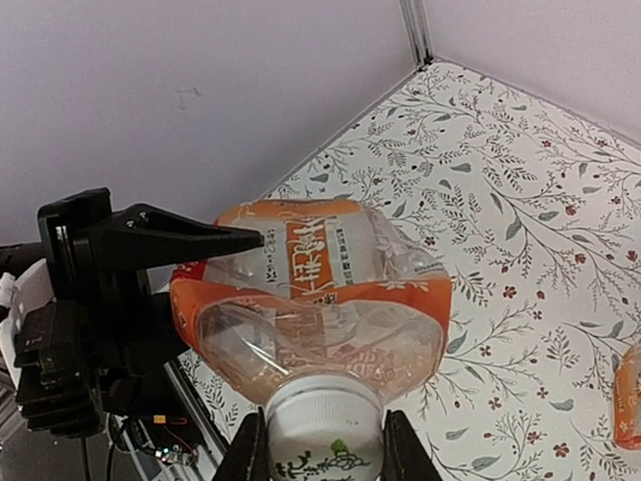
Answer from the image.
In this picture, how far from the camera is the spot at pixel column 192, row 467? Answer: Roughly 454 millimeters from the viewpoint.
Estimate how far from the lens the spot at pixel column 481, row 102 is. Answer: About 635 millimeters from the camera.
From where this photo was taken, how far away is the spot at pixel column 354, row 366? Answer: The depth is 123 millimeters.
From this vantage point, how far off is the spot at pixel column 484, row 313? Answer: Its depth is about 453 millimeters.
